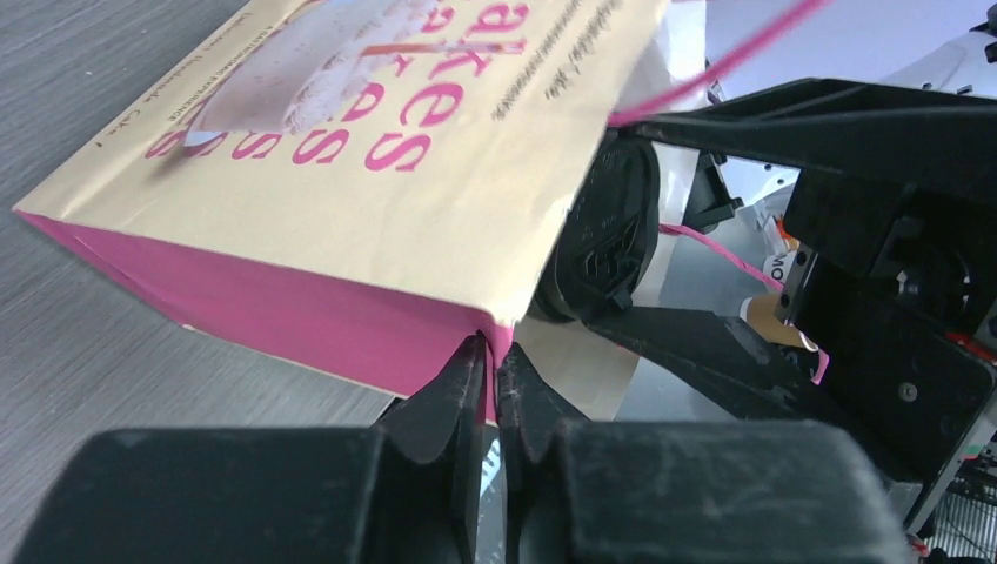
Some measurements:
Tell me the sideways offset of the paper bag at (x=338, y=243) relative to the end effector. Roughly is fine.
left: 0.05 meters
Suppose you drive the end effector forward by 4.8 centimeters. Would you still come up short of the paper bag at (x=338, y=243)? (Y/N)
N
